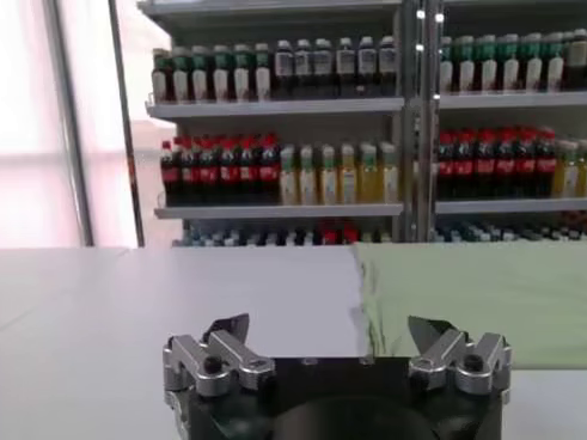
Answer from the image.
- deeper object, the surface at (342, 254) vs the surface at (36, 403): surface at (342, 254)
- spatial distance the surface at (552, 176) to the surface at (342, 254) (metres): 1.09
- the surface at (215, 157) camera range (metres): 1.39
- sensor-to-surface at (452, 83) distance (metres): 1.32
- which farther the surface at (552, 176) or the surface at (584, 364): surface at (552, 176)
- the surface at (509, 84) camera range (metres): 1.29
